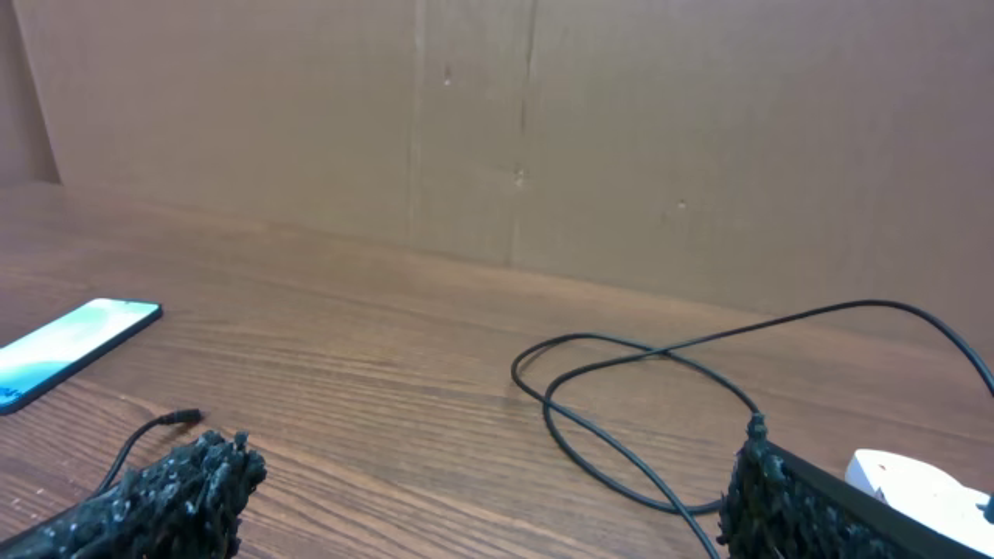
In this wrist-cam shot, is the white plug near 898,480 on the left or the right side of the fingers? Right, no doubt.
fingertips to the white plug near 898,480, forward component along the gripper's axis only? Roughly 0.168 metres ahead of the tips.
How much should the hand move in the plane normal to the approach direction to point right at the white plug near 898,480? Move the gripper 0.260 metres right and 0.181 metres down.
